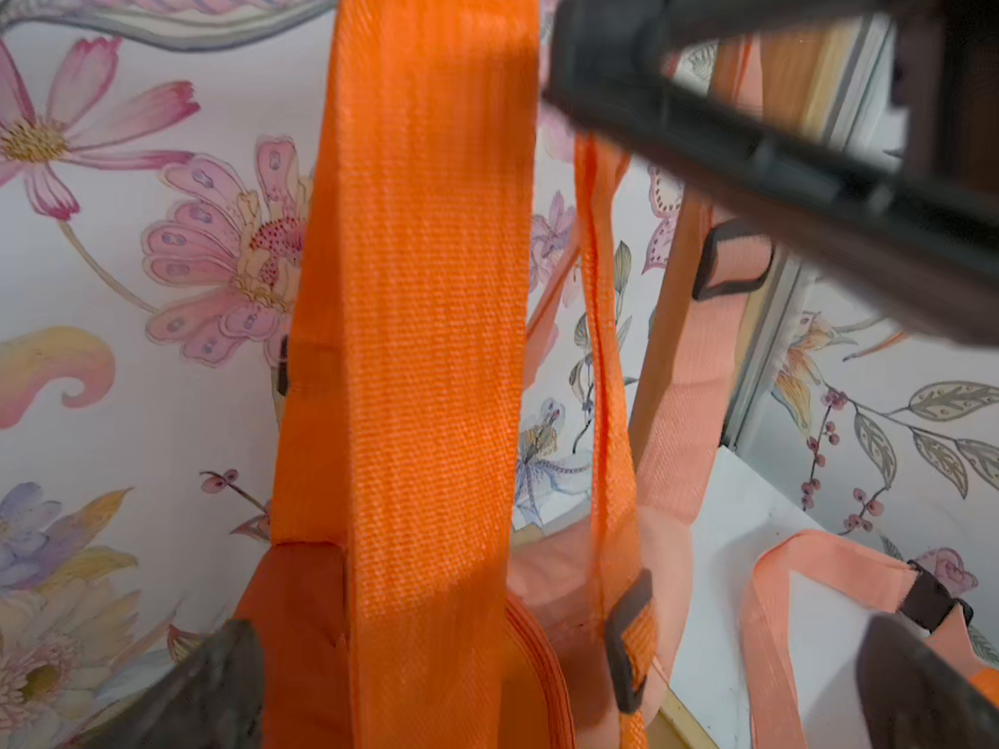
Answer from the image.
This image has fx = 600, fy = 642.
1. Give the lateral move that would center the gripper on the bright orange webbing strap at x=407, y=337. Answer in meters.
Approximately 0.030 m to the left.
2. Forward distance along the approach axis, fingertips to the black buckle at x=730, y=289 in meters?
0.153 m.
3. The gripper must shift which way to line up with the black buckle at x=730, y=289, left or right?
The black buckle at x=730, y=289? right.
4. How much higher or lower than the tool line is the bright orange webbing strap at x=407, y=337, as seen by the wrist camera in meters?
Looks like 0.032 m up.
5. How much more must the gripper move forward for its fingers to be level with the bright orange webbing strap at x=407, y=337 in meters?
It's 0.038 m.
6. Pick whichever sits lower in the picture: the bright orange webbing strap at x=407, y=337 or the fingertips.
In the picture, the fingertips appear lower than the bright orange webbing strap at x=407, y=337.
